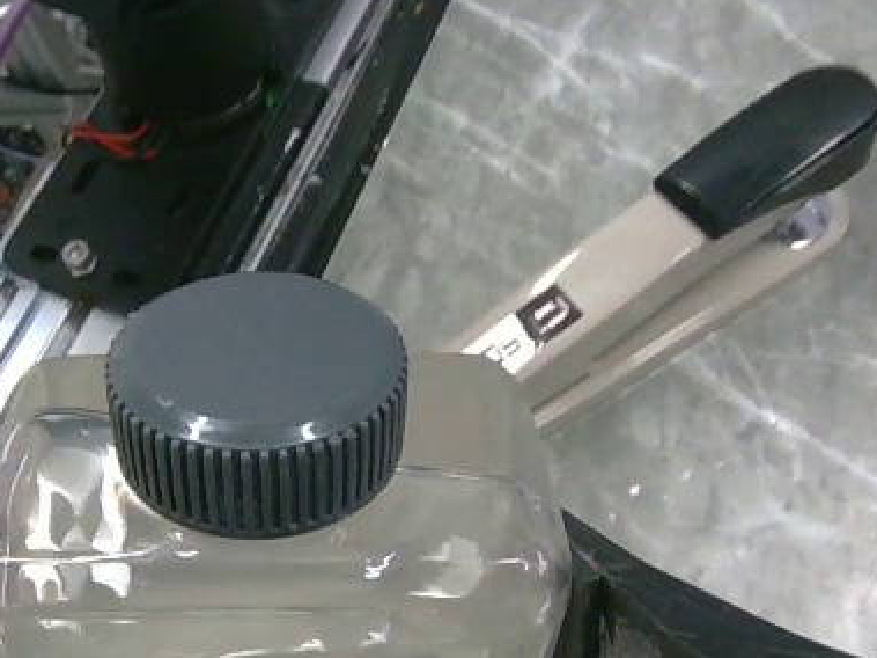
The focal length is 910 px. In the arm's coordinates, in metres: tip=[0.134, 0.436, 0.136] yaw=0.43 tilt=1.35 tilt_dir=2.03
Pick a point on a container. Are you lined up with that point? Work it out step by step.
Container: pixel (260, 552)
Where the gripper would land if lowered vertically: (292, 499)
Offset right in the picture ≈ 0.005 m (measured in the arm's xy plane; from this camera angle, the point appears left of the landing spot)
Offset up in the picture ≈ -0.024 m
Picture right, in the arm's axes = (cos(yaw), sin(yaw)) = (cos(0.43), sin(0.43)) = (0.909, 0.417)
Picture up, in the arm's axes = (-sin(yaw), cos(yaw)) = (-0.417, 0.909)
Move = offset right × picture right + offset up × picture up = 0.005 × (0.909, 0.417) + (-0.024) × (-0.417, 0.909) = (0.015, -0.020) m
New position = tip + move = (0.134, 0.436) + (0.015, -0.020) = (0.149, 0.416) m
Length of the move = √(0.015² + (-0.020)²) = 0.025 m
Lined up (within 0.02 m)? 0.025 ≥ 0.02, so no
